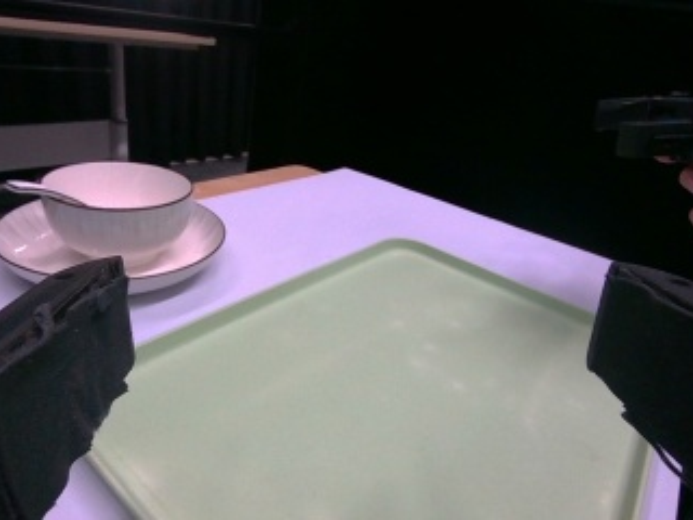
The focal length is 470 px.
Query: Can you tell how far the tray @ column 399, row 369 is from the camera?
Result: 328 mm.
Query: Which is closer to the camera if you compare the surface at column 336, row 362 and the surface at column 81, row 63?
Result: The surface at column 336, row 362.
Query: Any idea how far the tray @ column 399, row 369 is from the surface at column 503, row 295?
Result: 173 mm.
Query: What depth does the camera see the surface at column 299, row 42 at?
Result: 1558 mm.
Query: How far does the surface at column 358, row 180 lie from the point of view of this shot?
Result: 735 mm.
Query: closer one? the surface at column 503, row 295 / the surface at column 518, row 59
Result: The surface at column 503, row 295.
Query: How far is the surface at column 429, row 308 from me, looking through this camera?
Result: 409 mm.
